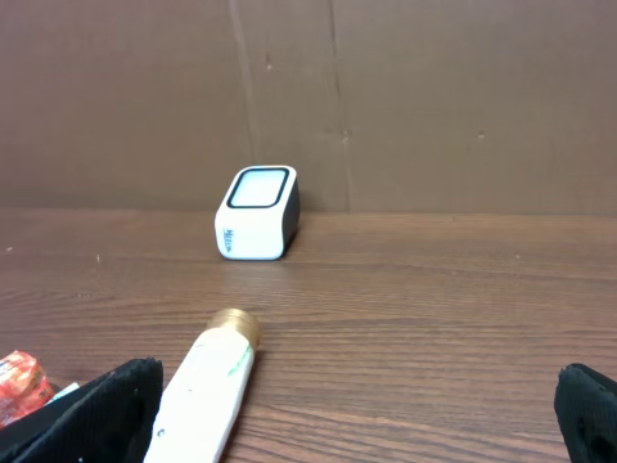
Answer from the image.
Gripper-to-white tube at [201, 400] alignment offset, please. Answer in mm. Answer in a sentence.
The move is 111mm to the left and 158mm down.
